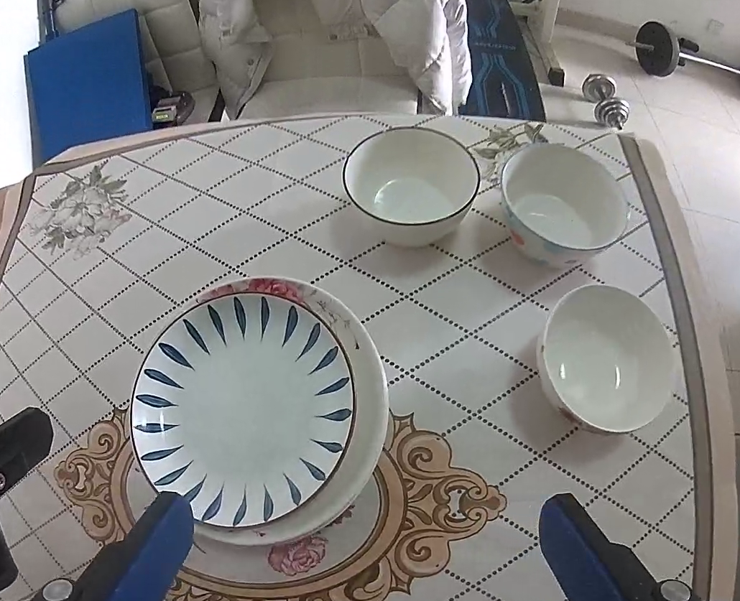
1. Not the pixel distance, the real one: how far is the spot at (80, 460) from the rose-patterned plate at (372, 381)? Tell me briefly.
About 291 mm apart.
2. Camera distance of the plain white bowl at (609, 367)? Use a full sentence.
The camera is 336 mm from the plain white bowl at (609, 367).
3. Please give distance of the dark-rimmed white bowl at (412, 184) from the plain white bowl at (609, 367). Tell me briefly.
Looks like 247 mm.
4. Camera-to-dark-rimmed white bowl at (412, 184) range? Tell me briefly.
It's roughly 420 mm from the lens.
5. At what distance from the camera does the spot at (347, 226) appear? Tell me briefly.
Close to 411 mm.
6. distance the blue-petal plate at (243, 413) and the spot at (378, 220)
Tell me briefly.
The distance is about 182 mm.
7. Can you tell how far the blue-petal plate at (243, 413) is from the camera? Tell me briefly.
I'd estimate 322 mm.
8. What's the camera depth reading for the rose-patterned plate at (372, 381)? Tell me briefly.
Roughly 301 mm.
